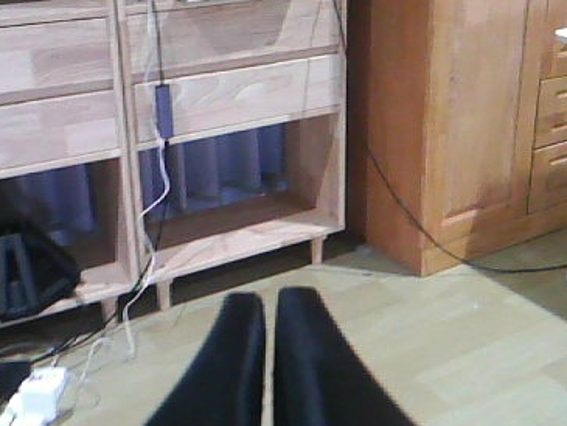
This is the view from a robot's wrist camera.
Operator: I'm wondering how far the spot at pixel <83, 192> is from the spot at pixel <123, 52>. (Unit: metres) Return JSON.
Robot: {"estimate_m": 0.578}
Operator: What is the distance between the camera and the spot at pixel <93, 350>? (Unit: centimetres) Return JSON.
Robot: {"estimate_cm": 179.8}
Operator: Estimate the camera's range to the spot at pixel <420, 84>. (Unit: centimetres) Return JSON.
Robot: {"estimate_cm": 188.6}
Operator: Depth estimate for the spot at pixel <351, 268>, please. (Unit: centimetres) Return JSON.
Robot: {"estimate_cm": 213.5}
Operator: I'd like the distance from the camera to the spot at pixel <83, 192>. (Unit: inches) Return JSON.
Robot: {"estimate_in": 81.4}
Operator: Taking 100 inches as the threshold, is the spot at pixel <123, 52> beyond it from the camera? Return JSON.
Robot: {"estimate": false}
